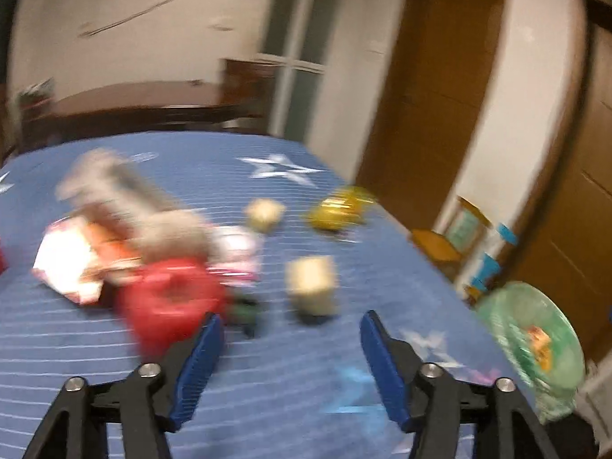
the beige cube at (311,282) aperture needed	47 millimetres
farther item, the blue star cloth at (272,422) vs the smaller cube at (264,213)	the smaller cube
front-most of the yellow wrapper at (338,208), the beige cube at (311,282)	the beige cube
